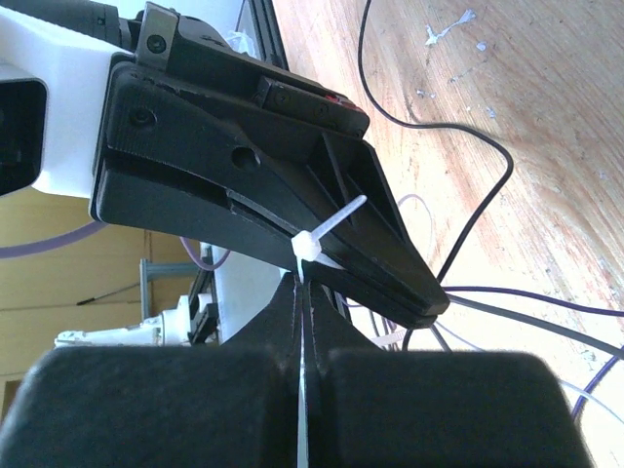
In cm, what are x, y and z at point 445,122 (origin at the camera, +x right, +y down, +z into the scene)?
(8.2, -7.2, 24.0)

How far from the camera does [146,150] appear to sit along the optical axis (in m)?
0.120

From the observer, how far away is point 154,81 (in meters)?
0.116

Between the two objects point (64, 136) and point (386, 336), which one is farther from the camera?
point (386, 336)

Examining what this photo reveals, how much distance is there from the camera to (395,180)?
28.5 centimetres

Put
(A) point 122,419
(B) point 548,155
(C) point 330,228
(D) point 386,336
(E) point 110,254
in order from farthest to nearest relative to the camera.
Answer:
(E) point 110,254
(D) point 386,336
(B) point 548,155
(C) point 330,228
(A) point 122,419

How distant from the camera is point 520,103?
194 millimetres

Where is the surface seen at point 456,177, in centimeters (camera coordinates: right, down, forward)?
(8.7, -3.6, 23.2)

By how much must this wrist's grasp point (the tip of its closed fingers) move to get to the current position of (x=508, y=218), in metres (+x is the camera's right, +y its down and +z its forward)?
(0.108, -0.027, 0.051)

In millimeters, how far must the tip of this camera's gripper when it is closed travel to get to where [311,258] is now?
27

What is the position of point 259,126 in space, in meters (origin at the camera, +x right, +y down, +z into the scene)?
(-0.020, -0.040, 0.139)

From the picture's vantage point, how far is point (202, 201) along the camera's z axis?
5.11 inches

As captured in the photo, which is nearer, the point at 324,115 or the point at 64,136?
the point at 64,136

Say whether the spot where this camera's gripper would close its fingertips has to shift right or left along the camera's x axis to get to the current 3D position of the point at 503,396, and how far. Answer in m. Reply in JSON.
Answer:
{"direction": "right", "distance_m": 0.022}

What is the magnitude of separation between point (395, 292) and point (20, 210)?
3.387 metres

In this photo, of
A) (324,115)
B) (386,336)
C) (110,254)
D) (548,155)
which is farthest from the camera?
(110,254)

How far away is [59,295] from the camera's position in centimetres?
300.3

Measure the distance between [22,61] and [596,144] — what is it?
0.710ft

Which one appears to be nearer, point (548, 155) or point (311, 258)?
point (311, 258)

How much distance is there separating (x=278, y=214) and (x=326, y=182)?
0.098 feet

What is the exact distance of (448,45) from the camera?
0.237 meters

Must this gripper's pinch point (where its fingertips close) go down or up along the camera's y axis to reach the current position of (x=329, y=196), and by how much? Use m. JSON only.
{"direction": "up", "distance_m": 0.033}

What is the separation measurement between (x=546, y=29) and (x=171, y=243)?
3.595m

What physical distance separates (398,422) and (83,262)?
12.082ft

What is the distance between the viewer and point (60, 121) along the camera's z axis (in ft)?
0.423

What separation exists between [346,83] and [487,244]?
8.21 inches

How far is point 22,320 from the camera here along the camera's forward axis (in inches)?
111.86
